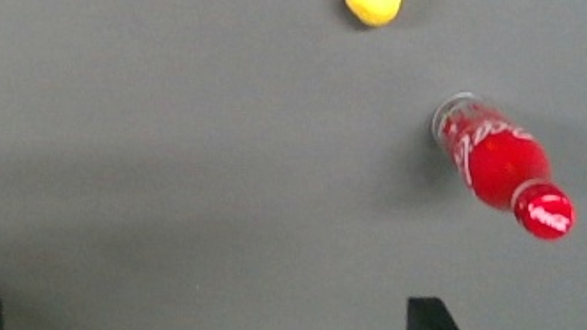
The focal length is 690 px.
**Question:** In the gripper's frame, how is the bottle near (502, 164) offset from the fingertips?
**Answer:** 16.5cm right, then 3.1cm down, then 25.1cm forward

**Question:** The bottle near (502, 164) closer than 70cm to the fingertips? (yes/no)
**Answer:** yes

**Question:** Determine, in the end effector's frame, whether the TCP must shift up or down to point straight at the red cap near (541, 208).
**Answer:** down

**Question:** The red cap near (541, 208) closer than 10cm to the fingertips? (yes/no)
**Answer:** no

